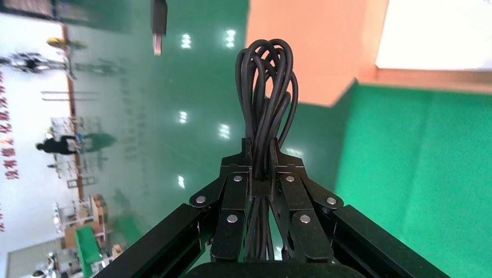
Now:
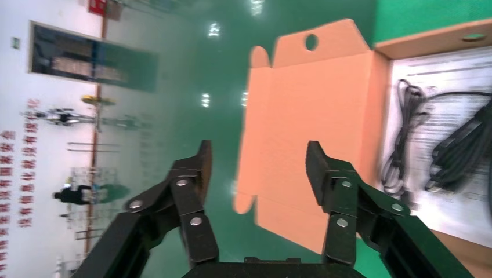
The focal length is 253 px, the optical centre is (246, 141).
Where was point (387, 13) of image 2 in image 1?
out of view
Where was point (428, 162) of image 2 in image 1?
out of view
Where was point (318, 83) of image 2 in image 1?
out of view
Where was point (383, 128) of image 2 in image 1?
out of view
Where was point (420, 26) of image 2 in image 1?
out of view
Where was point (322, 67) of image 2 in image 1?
out of view
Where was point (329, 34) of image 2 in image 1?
out of view
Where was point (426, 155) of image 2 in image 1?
out of view
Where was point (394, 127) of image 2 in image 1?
out of view
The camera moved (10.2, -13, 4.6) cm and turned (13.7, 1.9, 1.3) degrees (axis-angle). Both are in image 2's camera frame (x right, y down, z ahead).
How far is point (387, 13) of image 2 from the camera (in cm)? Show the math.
Match in image 1: out of view, so can't triangulate
Depth ≈ 27.5 cm
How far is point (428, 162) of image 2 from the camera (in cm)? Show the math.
Match in image 1: out of view, so can't triangulate
Depth ≈ 24.2 cm
